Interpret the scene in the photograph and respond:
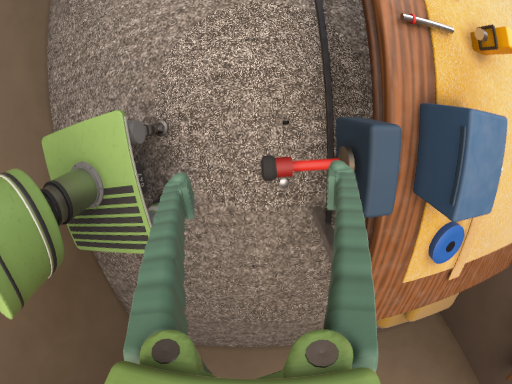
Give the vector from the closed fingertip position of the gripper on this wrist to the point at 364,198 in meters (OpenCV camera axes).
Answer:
(0.144, 0.017, 0.047)

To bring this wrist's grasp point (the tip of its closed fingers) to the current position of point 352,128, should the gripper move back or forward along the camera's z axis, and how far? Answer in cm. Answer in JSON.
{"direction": "forward", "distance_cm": 6.4}

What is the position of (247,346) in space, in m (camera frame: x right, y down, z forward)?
(-0.087, 1.580, 1.914)

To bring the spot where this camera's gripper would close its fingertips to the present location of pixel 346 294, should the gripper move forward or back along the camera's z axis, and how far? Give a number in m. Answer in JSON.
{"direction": "back", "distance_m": 0.162}

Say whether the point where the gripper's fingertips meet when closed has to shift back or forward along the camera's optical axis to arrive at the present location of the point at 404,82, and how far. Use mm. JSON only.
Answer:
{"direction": "forward", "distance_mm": 104}

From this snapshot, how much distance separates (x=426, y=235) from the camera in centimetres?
45.7

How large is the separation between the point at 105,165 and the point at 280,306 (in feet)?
5.20

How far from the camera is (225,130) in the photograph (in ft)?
3.77

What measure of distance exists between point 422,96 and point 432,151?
0.393ft

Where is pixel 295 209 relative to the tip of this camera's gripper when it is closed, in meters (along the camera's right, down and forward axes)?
(0.231, 0.112, 1.076)

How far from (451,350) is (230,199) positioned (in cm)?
270.4

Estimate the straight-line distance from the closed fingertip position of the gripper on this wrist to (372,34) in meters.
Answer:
0.41

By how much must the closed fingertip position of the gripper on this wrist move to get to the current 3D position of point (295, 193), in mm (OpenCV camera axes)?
(223, 17, 1038)

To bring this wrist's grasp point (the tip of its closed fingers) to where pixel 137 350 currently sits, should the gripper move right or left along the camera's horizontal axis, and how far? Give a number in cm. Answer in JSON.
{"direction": "left", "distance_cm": 4.2}

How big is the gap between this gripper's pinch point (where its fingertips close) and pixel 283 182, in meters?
1.00

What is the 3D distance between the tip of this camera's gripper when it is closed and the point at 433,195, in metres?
0.36

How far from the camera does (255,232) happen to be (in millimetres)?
1377

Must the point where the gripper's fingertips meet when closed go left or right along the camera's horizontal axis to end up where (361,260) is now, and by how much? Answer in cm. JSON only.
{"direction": "right", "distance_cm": 4.3}

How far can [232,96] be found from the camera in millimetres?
1081

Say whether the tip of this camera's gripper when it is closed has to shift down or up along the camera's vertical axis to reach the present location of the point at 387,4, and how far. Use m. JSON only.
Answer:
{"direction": "up", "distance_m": 0.362}
